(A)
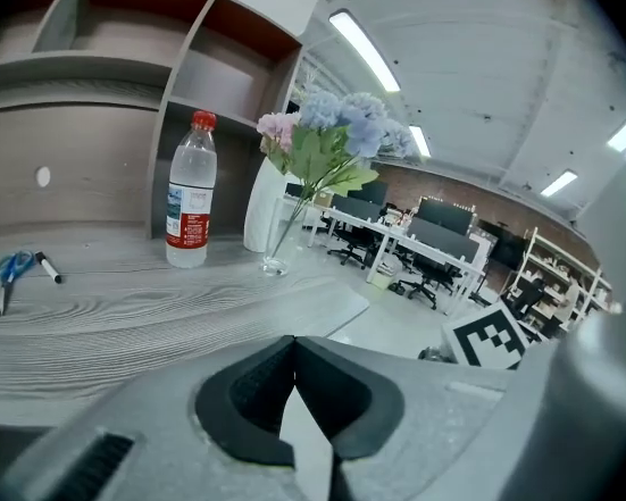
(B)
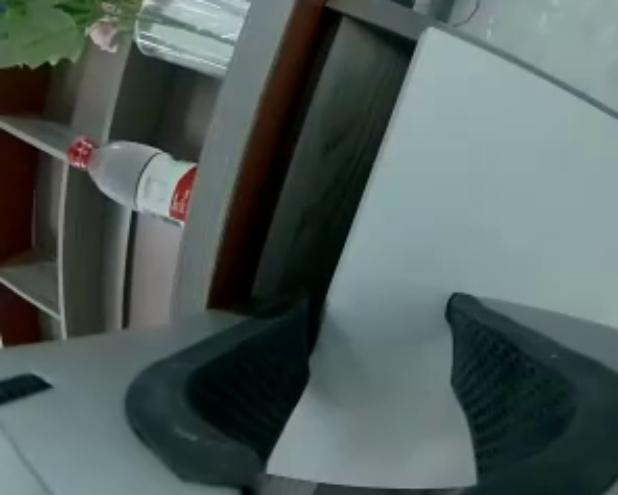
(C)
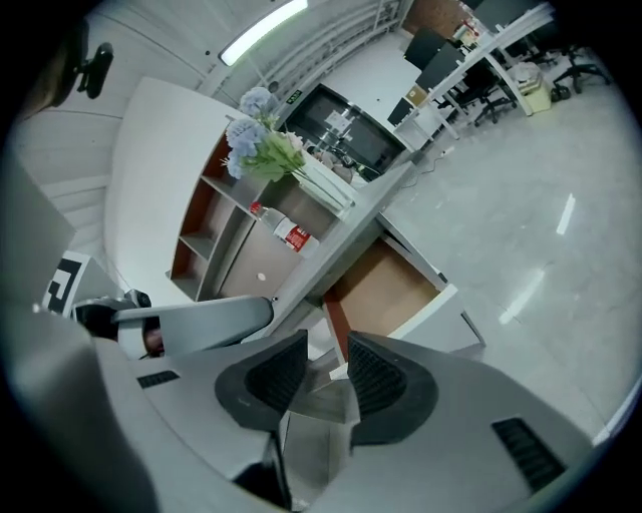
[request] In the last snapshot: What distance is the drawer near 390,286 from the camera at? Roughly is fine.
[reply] 1 ft
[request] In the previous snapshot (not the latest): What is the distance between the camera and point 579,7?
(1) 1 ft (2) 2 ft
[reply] (2) 2 ft
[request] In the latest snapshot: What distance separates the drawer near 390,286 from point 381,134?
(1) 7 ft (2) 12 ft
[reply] (2) 12 ft
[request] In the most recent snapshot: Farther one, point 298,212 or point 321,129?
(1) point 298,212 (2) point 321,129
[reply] (2) point 321,129
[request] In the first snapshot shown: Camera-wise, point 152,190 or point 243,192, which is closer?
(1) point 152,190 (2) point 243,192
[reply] (1) point 152,190
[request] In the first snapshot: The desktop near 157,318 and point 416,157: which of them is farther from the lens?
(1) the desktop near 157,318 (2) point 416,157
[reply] (2) point 416,157
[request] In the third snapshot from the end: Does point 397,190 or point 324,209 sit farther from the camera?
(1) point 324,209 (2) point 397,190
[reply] (2) point 397,190
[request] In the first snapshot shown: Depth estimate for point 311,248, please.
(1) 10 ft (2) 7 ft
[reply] (1) 10 ft
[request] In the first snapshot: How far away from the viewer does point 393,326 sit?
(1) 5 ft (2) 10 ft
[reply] (1) 5 ft
